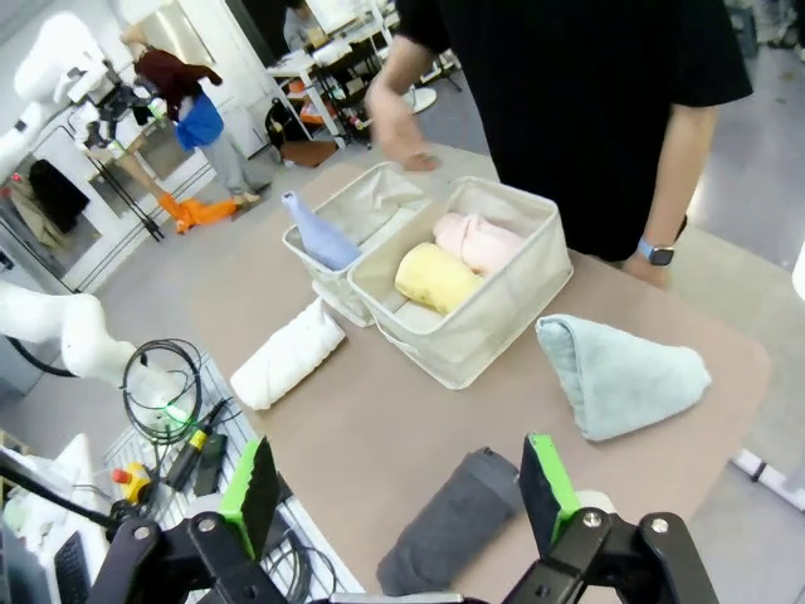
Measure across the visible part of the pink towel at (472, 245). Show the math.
True span ≈ 7.9 cm
Edges: (464, 262), (485, 220)
Apparent span = sqrt((485 - 464)^2 + (262 - 220)^2) = 47 px
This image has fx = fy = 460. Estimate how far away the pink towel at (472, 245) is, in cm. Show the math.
Depth = focal length * true span / apparent span = 460 * 7.9 / 47 = 77.3 cm
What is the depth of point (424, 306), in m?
0.77
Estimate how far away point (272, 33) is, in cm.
353.7
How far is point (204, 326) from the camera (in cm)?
101.9
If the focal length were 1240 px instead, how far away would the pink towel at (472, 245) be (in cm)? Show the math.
Depth = focal length * true span / apparent span = 1240 * 7.9 / 47 = 208.4 cm
